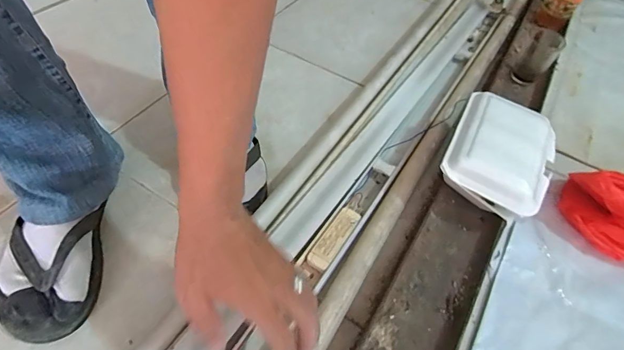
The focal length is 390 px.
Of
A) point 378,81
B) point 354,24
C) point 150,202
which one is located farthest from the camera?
point 354,24

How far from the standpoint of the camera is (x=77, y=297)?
456mm

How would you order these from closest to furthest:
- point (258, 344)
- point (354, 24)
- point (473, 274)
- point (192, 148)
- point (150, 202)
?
1. point (192, 148)
2. point (258, 344)
3. point (473, 274)
4. point (150, 202)
5. point (354, 24)

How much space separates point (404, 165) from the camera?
578 millimetres

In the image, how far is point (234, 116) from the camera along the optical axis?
0.281 m

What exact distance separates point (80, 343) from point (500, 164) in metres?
0.543

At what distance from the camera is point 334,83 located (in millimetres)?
756

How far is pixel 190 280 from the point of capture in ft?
1.049

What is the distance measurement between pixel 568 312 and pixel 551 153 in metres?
0.211

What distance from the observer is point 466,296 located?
1.539 feet

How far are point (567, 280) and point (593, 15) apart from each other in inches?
31.83

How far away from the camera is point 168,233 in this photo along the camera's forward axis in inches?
21.67

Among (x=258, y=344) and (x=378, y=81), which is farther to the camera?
(x=378, y=81)

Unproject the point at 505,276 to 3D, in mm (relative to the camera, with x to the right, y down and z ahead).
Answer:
(264, 137, 519)

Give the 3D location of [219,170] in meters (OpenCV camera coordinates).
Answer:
(-0.069, -0.004, 0.295)

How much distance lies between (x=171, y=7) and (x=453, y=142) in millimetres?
394

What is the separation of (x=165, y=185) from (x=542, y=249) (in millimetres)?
554

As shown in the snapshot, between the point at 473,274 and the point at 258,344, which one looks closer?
the point at 258,344

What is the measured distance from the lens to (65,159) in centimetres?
46.5

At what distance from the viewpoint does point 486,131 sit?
0.509m

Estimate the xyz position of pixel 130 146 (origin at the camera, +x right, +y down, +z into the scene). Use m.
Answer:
(-0.283, -0.046, 0.619)

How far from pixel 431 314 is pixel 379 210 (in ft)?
0.493

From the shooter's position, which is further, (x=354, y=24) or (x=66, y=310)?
(x=354, y=24)
